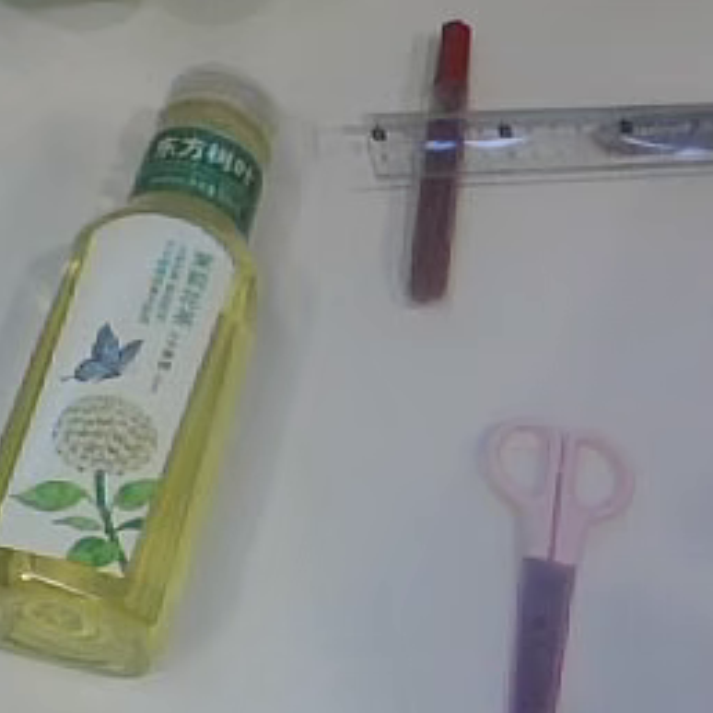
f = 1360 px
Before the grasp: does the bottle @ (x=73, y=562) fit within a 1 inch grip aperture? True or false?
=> false
